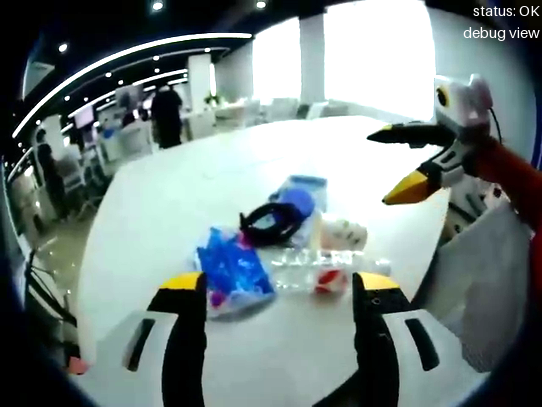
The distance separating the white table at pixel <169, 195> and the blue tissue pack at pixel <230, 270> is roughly 367 millimetres.
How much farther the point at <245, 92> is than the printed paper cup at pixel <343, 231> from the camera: 4122 millimetres.
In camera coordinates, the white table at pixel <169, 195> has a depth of 463 millimetres.
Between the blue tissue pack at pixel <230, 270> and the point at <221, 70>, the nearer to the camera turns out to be the blue tissue pack at pixel <230, 270>.
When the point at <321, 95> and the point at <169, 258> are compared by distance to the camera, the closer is the point at <169, 258>.
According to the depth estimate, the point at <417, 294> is 193 millimetres from the camera.
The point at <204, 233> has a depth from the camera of 337 millimetres.
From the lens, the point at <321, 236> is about 252 millimetres away.
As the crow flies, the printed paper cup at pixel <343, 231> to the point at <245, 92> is 5228 millimetres.
